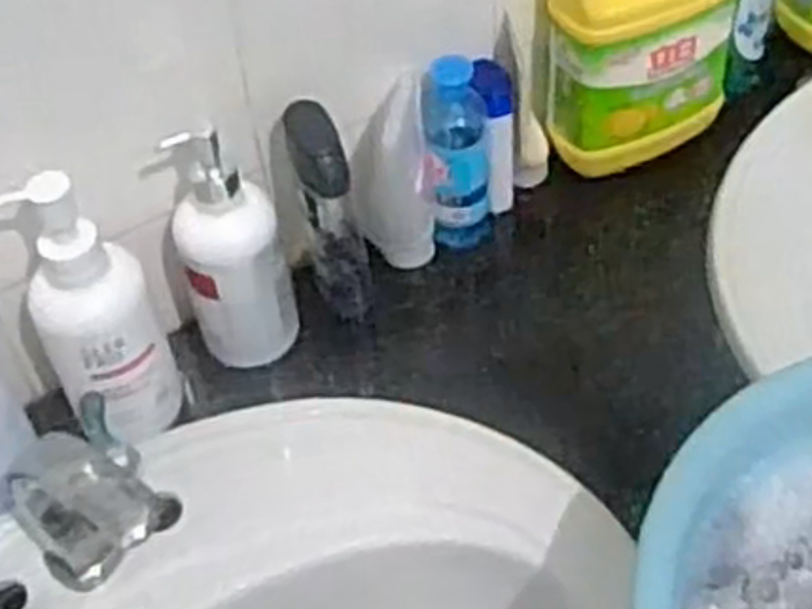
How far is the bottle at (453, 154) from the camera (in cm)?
89.5
